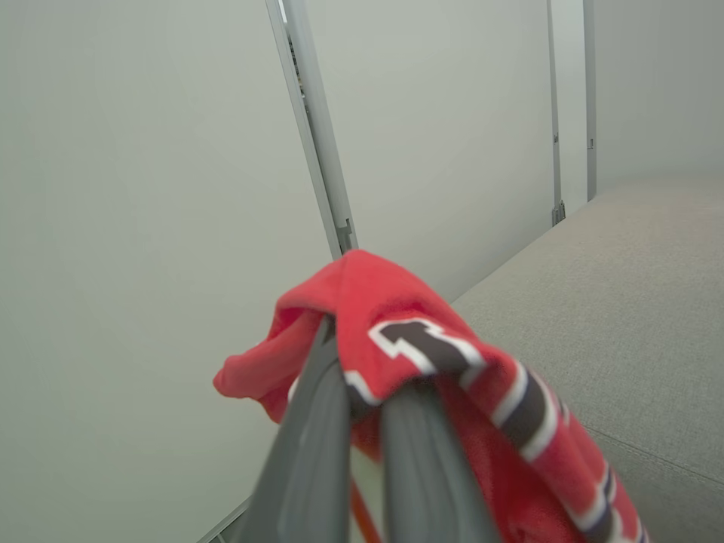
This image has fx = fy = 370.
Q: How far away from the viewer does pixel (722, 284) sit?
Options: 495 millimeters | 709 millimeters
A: 495 millimeters
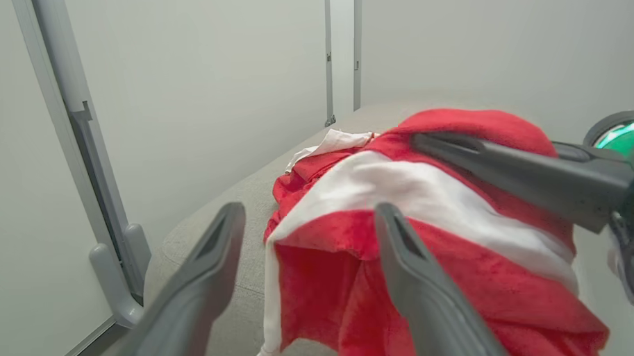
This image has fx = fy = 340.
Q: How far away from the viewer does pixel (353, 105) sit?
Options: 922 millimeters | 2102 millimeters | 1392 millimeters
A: 1392 millimeters
